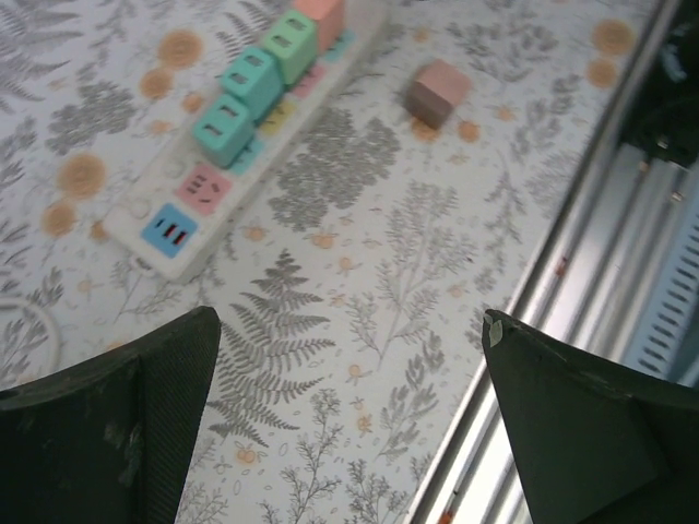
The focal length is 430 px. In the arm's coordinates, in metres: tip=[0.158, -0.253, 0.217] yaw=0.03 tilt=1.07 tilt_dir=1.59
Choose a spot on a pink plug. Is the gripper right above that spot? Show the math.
Pink plug: at (437, 93)
Spot straight below the gripper: (347, 337)
Error right in the picture: about 0.077 m
Error up in the picture: about 0.204 m
Picture right, in the arm's axes = (cos(yaw), sin(yaw)) = (cos(0.03), sin(0.03)) = (1.000, 0.030)
Picture up, in the arm's axes = (-sin(yaw), cos(yaw)) = (-0.030, 1.000)
Move = error right * picture right + error up * picture up = 0.077 * (1.000, 0.030) + 0.204 * (-0.030, 1.000) = (0.071, 0.206) m
Target = tip + move = (0.158, -0.253) + (0.071, 0.206) = (0.229, -0.047) m
Distance to move = sqrt(0.071^2 + 0.206^2) = 0.218 m
Lined up (within 0.02 m)? 0.218 >= 0.02, so no
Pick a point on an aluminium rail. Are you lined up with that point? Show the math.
Aluminium rail: at (612, 251)
Spot straight below the gripper: (347, 337)
Error right in the picture: about 0.232 m
Error up in the picture: about 0.074 m
Picture right, in the arm's axes = (cos(yaw), sin(yaw)) = (cos(0.03), sin(0.03)) = (1.000, 0.030)
Picture up, in the arm's axes = (-sin(yaw), cos(yaw)) = (-0.030, 1.000)
Move = error right * picture right + error up * picture up = 0.232 * (1.000, 0.030) + 0.074 * (-0.030, 1.000) = (0.230, 0.081) m
Target = tip + move = (0.158, -0.253) + (0.230, 0.081) = (0.388, -0.172) m
Distance to move = sqrt(0.230^2 + 0.081^2) = 0.244 m
Lined up (within 0.02 m)? 0.244 >= 0.02, so no
